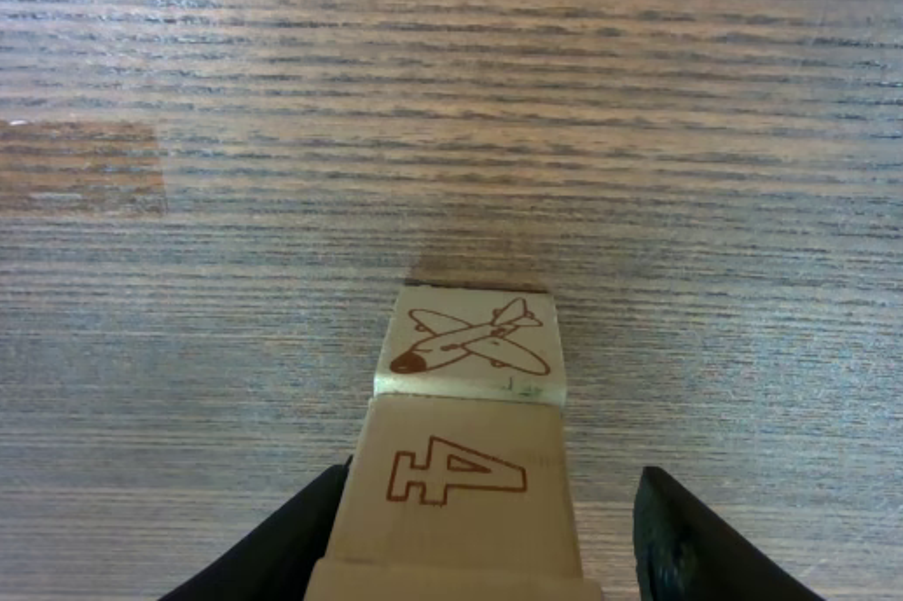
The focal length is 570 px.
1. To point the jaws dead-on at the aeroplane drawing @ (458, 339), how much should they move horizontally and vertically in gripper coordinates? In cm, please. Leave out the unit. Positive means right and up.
[-0.7, 2.2]
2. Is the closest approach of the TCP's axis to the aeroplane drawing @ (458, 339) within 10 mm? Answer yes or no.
no
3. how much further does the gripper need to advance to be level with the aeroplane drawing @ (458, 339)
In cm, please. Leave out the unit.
1.2
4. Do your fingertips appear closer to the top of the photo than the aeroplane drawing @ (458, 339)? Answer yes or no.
no
